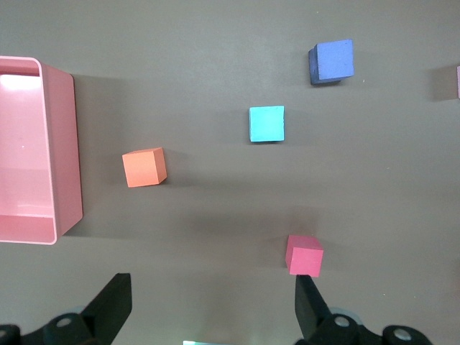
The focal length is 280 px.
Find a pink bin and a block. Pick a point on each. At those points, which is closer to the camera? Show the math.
Pink bin: at (40, 188), depth ≈ 58.4 cm
Block: at (144, 164), depth ≈ 51.1 cm
Comparison: 51.1 < 58.4
Closer: block
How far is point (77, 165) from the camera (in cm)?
56.9
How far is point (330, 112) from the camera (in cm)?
53.8
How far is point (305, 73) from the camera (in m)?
0.524
